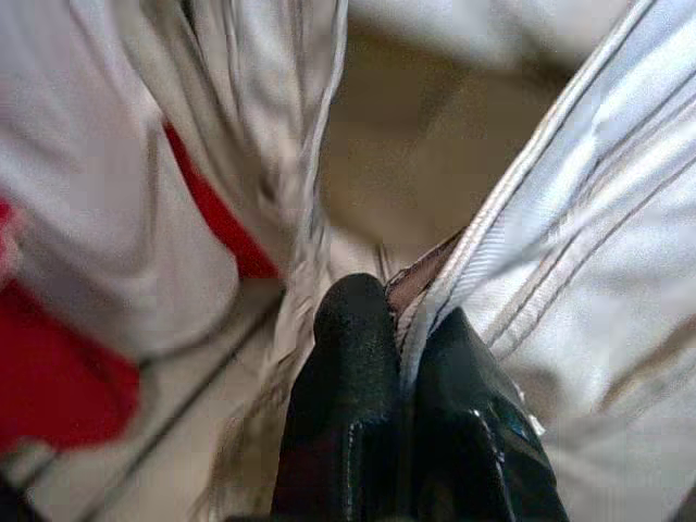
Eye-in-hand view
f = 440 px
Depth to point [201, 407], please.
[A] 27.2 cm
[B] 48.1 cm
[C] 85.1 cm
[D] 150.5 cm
C
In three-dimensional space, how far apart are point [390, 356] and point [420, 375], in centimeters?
0.6 cm
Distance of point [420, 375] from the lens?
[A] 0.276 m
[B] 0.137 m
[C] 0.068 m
C
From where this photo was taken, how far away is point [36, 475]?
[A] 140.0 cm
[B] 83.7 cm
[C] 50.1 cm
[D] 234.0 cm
B
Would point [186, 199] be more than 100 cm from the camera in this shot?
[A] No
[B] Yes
A
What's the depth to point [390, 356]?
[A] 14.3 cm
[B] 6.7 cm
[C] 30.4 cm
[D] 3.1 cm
B
